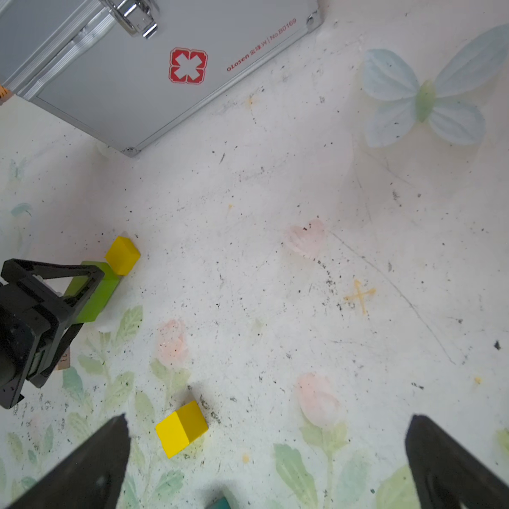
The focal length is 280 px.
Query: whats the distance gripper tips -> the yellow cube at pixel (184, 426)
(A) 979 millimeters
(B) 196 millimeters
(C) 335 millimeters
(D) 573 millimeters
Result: (B)
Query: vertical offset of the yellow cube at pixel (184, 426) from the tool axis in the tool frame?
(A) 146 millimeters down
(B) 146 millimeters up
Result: (A)
